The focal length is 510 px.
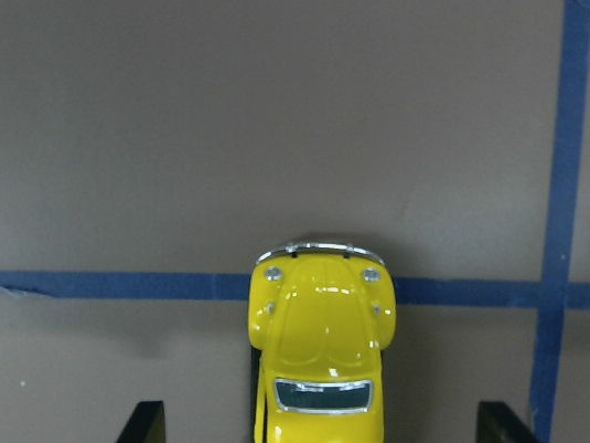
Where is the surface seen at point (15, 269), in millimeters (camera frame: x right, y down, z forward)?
(-99, 17, 178)

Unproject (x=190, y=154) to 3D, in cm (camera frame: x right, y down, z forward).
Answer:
(-3.6, -2.3, 17.5)

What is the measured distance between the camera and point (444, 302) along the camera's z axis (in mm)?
186

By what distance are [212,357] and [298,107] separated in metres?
0.094

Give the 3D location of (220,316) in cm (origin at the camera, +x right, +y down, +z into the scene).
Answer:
(-2.7, 3.4, 18.4)

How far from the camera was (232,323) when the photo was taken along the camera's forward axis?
0.604ft

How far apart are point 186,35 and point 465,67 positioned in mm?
95

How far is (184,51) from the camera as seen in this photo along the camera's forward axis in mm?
171

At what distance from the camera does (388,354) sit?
18.8 centimetres

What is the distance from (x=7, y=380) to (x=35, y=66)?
11.3 centimetres

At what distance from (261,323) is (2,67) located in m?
0.122

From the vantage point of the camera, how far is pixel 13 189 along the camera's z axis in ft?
0.571

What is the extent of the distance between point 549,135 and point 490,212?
33mm

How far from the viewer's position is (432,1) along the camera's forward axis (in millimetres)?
172

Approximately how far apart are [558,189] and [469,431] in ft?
0.311

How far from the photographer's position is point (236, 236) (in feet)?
0.591

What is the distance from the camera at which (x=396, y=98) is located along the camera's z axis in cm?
17.6

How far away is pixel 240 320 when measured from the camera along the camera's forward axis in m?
0.184
